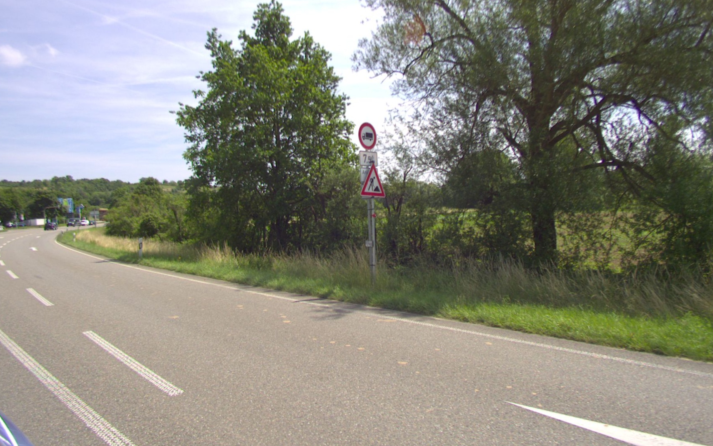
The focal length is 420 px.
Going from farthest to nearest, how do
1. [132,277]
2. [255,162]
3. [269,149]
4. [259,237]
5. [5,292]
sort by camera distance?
[259,237]
[269,149]
[255,162]
[132,277]
[5,292]

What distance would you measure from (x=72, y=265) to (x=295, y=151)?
1203 cm

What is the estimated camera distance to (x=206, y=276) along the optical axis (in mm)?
12178

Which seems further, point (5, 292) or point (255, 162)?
point (255, 162)

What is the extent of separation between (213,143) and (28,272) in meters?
11.1

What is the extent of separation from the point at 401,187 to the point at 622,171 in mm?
8592

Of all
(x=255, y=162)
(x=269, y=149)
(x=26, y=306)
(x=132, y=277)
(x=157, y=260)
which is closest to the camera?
(x=26, y=306)

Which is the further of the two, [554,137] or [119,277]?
[554,137]

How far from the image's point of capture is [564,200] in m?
13.1

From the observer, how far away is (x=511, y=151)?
1566 centimetres

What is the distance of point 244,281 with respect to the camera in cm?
1072

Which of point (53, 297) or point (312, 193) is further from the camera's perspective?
point (312, 193)

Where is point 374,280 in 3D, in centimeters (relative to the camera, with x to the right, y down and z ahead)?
(38, 120, 895)

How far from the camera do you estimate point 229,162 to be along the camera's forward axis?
63.9 ft

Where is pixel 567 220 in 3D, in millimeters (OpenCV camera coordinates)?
(6465, -89, 13142)

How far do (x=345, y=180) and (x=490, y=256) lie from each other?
665 centimetres

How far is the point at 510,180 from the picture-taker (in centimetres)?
1267

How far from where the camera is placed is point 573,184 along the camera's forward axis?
12.8m

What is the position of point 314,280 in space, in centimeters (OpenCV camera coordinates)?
(-110, 146, 1080)

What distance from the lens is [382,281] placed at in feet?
29.7

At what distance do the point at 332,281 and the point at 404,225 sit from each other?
6894mm

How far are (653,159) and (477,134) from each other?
5.23 m

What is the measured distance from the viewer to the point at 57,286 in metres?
10.4
